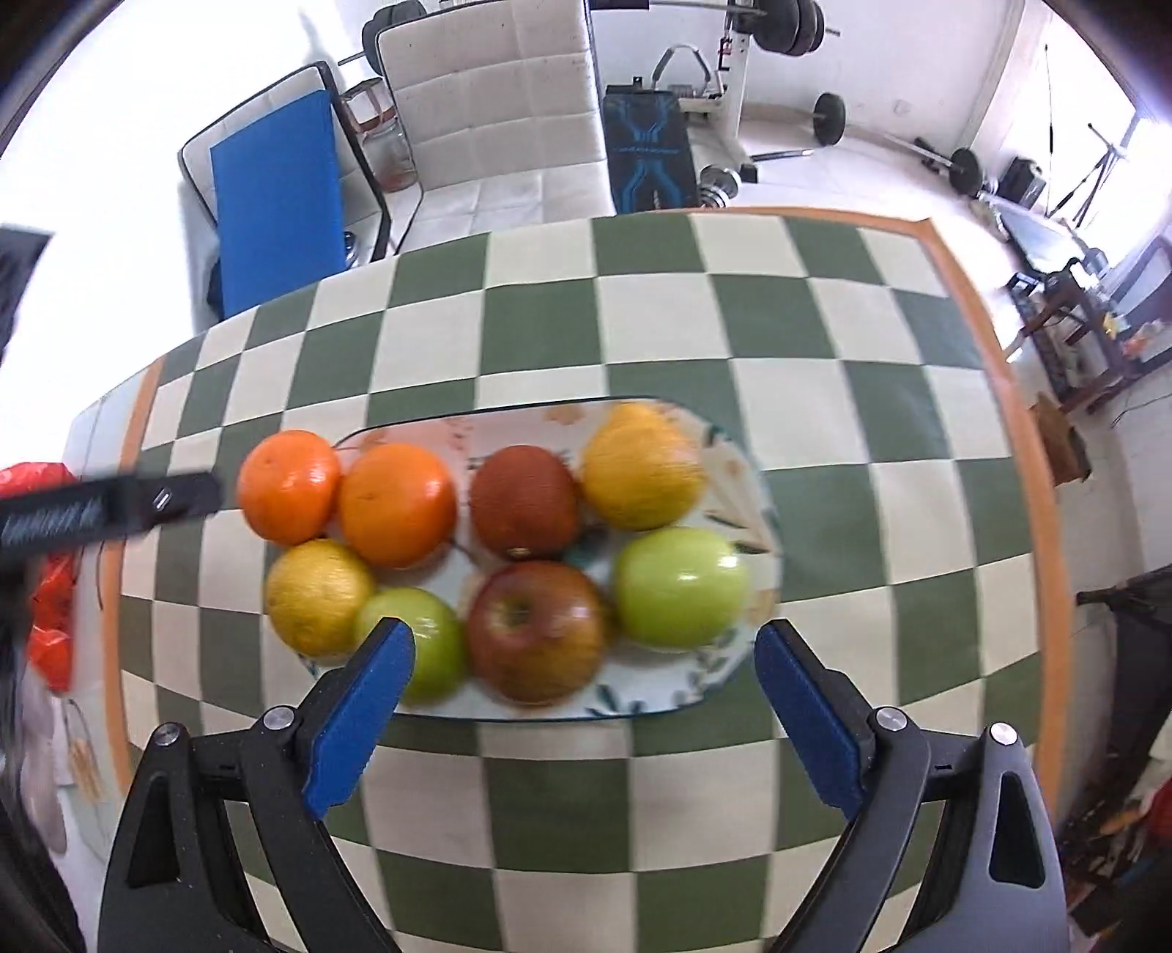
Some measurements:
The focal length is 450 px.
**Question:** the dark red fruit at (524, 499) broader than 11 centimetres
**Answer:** no

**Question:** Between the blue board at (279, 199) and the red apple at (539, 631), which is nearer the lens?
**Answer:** the red apple

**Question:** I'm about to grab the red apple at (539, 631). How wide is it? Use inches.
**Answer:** 2 inches

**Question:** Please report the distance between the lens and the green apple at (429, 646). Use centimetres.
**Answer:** 17 centimetres

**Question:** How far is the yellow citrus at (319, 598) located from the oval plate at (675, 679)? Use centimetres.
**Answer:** 17 centimetres

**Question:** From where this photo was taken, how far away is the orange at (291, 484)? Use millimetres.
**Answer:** 187 millimetres

